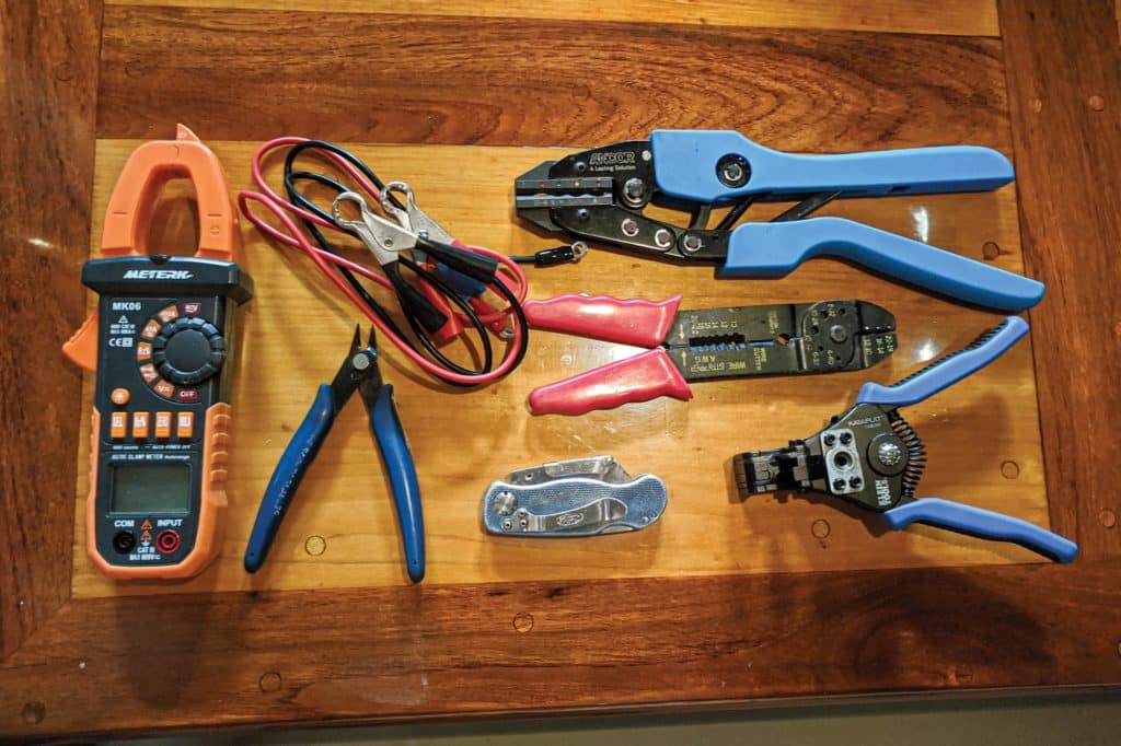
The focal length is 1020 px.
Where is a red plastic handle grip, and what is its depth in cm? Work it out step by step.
Location: (612, 385)
Opposite edges: (529, 403), (681, 373)
Size in the image = √((681 - 529)² + (403 - 373)²) = 155 px
Physical size ≈ 7.7 cm
Distance = focal length × physical size / size in the image = 1020 × 7.7 / 155 = 50.7 cm
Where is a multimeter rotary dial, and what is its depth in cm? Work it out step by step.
Location: (188, 351)
Opposite edges: (151, 359), (224, 342)
Size in the image = √((224 - 151)² + (359 - 342)²) = 75 px
Physical size ≈ 3.5 cm
Distance = focal length × physical size / size in the image = 1020 × 3.5 / 75 = 47.6 cm
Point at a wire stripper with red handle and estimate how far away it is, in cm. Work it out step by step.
Location: (705, 345)
Opposite edges: (530, 325), (893, 331)
Size in the image = √((893 - 530)² + (331 - 325)²) = 363 px
Physical size ≈ 18.4 cm
Distance = focal length × physical size / size in the image = 1020 × 18.4 / 363 = 51.7 cm
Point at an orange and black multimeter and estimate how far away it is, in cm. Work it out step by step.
Location: (160, 370)
Opposite edges: (150, 574), (181, 125)
Size in the image = √((181 - 150)² + (574 - 125)²) = 450 px
Physical size ≈ 21.0 cm
Distance = focal length × physical size / size in the image = 1020 × 21.0 / 450 = 47.6 cm
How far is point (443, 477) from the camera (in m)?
0.501
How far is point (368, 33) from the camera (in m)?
0.534
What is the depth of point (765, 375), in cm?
52.2
